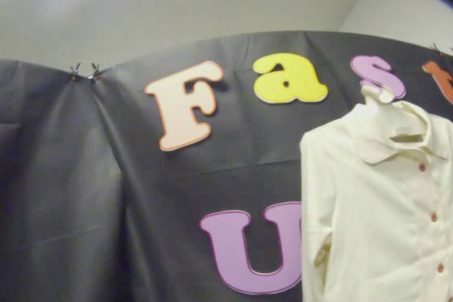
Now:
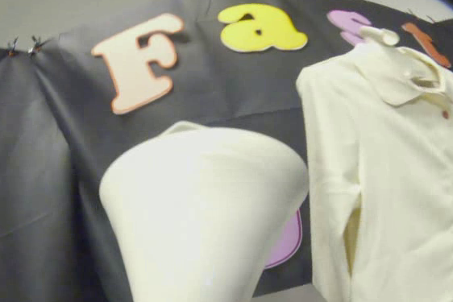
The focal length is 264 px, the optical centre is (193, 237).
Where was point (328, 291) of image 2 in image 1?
out of view
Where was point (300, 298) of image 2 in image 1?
out of view
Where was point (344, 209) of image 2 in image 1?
[316, 244]
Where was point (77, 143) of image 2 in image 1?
[128, 172]
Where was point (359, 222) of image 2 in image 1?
[329, 254]
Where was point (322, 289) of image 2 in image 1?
out of view
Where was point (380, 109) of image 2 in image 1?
[357, 168]
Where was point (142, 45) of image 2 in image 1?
[188, 90]
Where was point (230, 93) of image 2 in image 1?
[257, 141]
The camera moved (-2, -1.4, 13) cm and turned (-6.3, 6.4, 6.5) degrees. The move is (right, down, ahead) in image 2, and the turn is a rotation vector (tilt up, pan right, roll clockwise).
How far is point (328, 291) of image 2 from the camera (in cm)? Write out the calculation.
Same point in image 1: out of view, so can't triangulate
Estimated depth ≈ 34.3 cm
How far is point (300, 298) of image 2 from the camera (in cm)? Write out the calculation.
Same point in image 1: out of view, so can't triangulate
Estimated depth ≈ 38.8 cm
